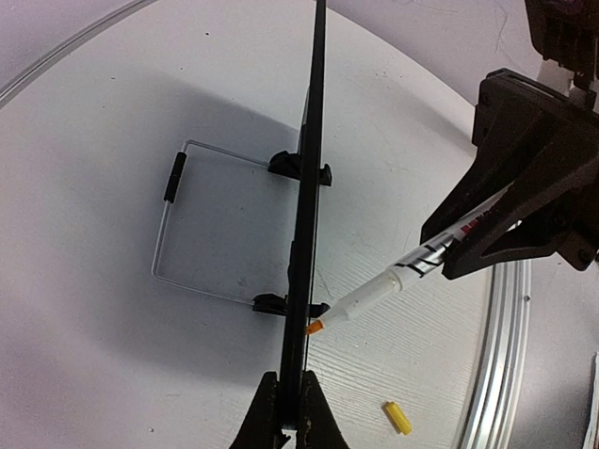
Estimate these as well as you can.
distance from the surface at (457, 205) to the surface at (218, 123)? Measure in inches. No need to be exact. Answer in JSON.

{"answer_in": 12}

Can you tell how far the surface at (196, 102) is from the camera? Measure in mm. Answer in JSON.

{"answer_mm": 364}

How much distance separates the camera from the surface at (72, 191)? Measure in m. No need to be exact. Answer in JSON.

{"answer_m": 0.27}

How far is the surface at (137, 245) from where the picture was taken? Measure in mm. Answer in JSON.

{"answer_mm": 275}

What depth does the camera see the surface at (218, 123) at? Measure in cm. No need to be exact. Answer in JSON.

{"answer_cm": 36}

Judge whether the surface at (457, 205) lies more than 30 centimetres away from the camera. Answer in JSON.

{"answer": false}

